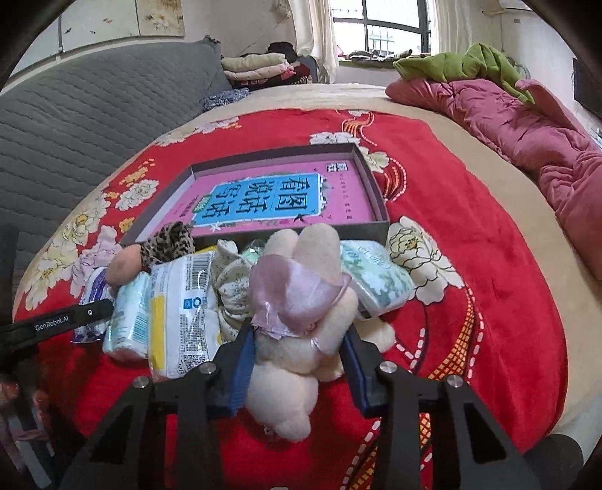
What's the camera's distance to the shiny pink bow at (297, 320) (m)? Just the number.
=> 0.099
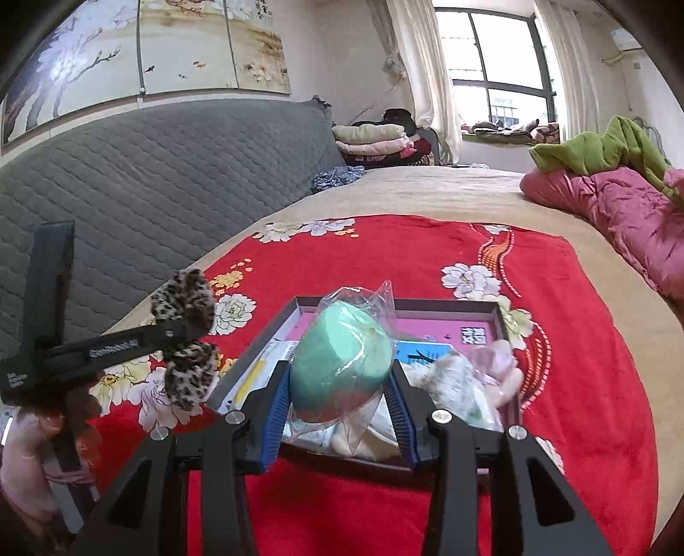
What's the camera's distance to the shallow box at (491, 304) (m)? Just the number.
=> 0.304
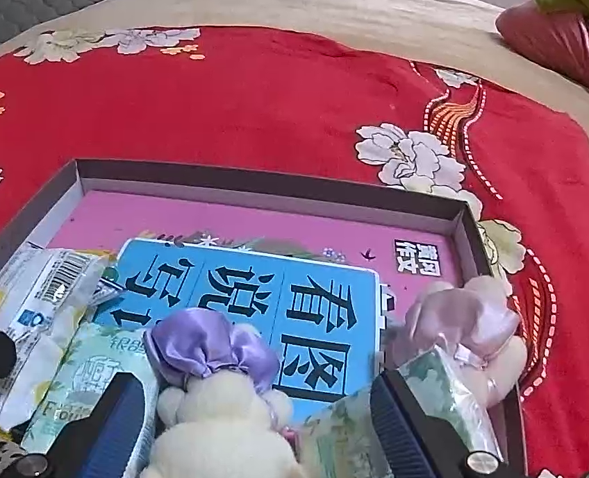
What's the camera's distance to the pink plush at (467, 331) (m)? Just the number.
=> 0.173
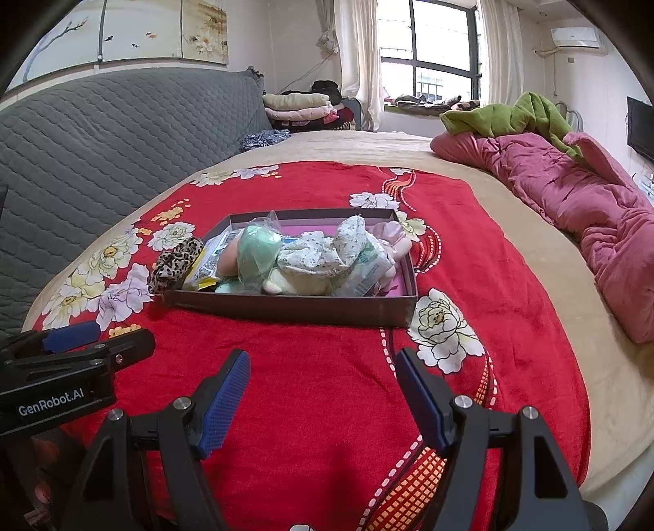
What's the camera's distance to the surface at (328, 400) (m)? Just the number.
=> 0.190
